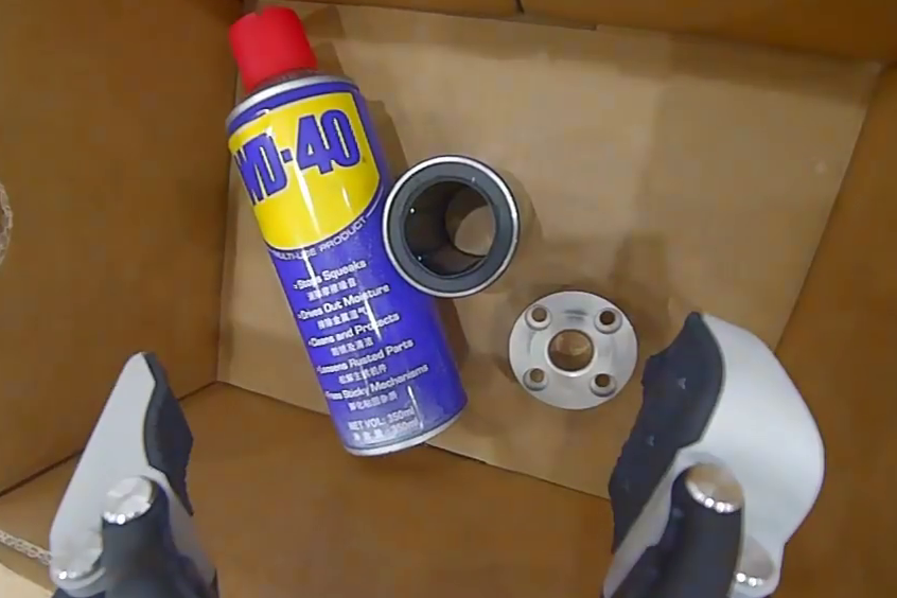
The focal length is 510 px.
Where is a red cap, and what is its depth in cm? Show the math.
Position in the image: (268, 41)
Edge pixels: (235, 57), (305, 32)
Apparent size = sqrt((305 - 235)^2 + (57 - 32)^2) = 74 px
Actual size: about 2.9 cm
Distance from the camera = focal length * actual size / apparent size = 510 * 2.9 / 74 = 20.0 cm
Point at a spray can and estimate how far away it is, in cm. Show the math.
Position in the image: (305, 150)
Edge pixels: (254, 13), (415, 443)
Apparent size = sqrt((415 - 254)^2 + (443 - 13)^2) = 459 px
Actual size: about 18.4 cm
Distance from the camera = focal length * actual size / apparent size = 510 * 18.4 / 459 = 20.4 cm
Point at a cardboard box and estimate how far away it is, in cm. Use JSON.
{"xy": [791, 60], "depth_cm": 19.6}
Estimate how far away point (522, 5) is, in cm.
20.8
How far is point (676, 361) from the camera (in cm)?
9.7
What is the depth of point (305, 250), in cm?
20.1
